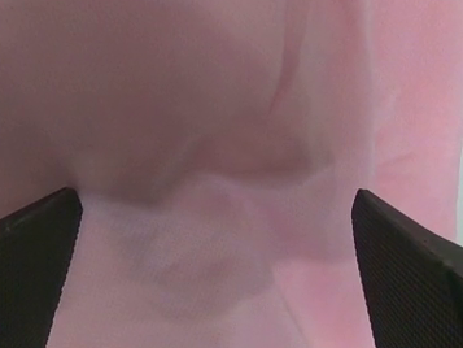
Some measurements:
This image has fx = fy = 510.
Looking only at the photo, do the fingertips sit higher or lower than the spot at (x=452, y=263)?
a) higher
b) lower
a
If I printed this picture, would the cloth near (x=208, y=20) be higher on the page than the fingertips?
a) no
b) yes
b
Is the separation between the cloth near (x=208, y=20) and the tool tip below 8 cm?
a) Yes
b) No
a
